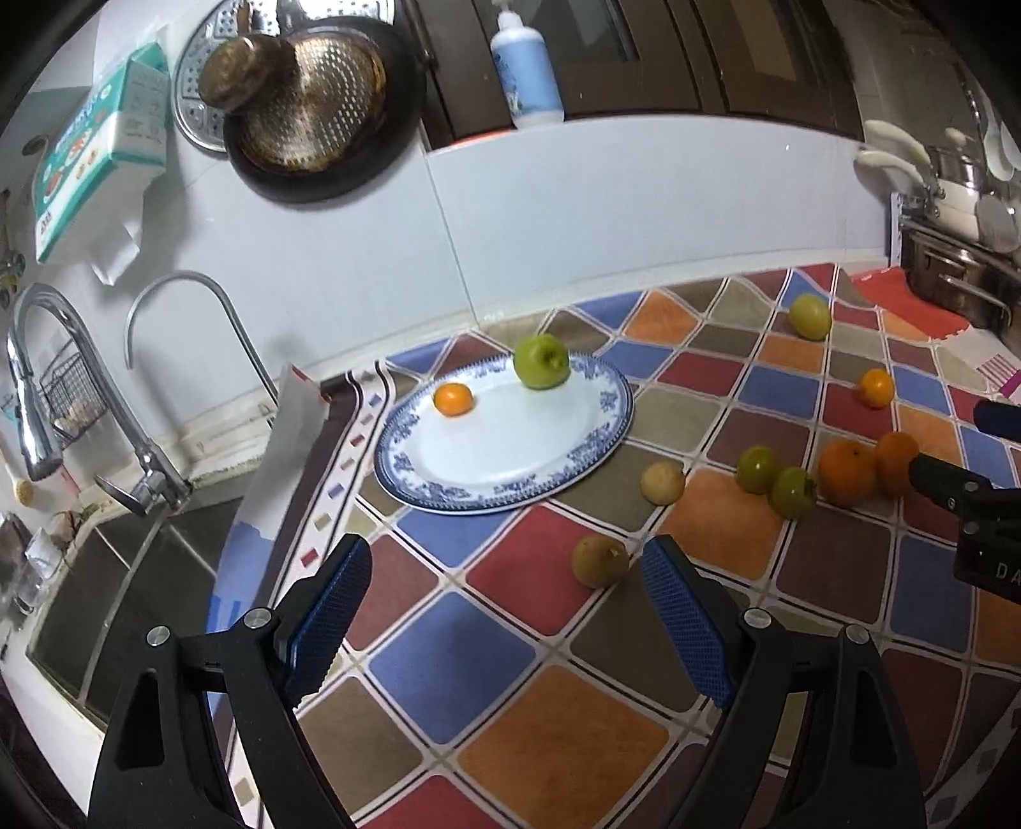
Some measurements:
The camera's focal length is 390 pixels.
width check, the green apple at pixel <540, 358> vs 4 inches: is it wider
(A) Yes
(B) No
B
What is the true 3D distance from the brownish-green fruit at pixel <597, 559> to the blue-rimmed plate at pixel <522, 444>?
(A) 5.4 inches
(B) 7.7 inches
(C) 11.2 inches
A
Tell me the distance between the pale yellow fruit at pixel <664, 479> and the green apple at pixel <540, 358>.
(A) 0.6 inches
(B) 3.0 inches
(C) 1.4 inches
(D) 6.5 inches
D
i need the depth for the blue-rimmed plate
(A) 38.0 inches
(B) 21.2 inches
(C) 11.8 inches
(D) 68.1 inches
C
